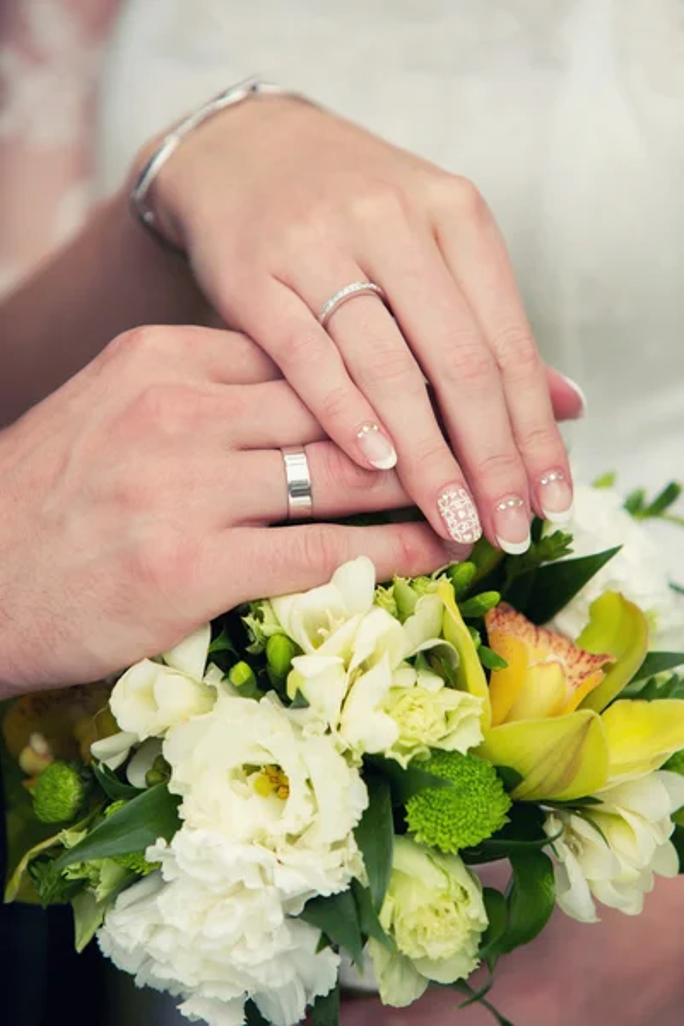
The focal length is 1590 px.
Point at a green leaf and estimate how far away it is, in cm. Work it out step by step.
Pixel: (377, 838)
Edge pixels: (375, 775), (377, 910)
Size in the image = √((377 − 375)² + (910 − 775)²) = 135 px
Physical size ≈ 3.5 cm
Depth = focal length × physical size ÷ size in the image = 1590 × 3.5 ÷ 135 = 41.2 cm
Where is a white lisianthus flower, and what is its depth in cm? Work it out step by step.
Pixel: (271, 787)
Edge pixels: (187, 722), (361, 860)
Size in the image = √((361 − 187)² + (860 − 722)²) = 222 px
Physical size ≈ 5.7 cm
Depth = focal length × physical size ÷ size in the image = 1590 × 5.7 ÷ 222 = 40.8 cm
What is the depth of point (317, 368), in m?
0.485
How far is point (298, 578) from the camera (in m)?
0.452
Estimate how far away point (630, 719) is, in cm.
43.5
